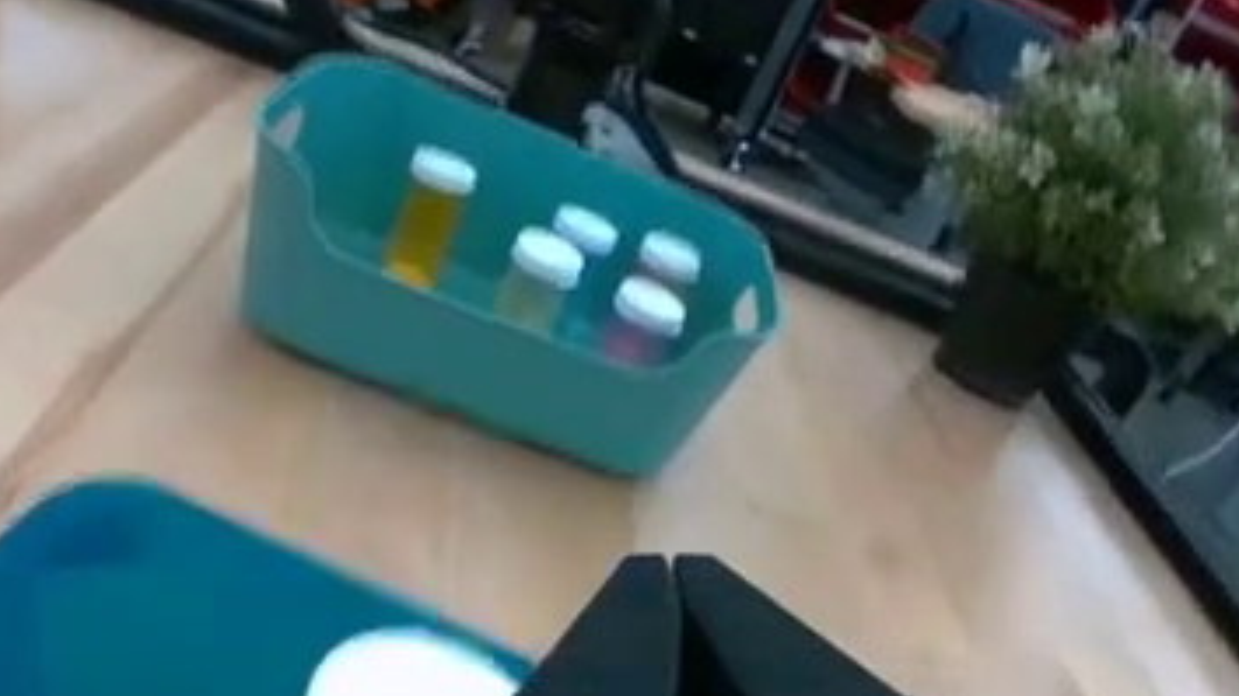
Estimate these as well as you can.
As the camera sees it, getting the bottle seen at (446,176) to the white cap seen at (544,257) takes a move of 4.0 cm to the right, 3.7 cm down and 3.4 cm back.
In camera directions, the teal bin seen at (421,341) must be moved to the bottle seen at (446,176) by 0.4 cm to the right, 6.9 cm up and 5.3 cm forward.
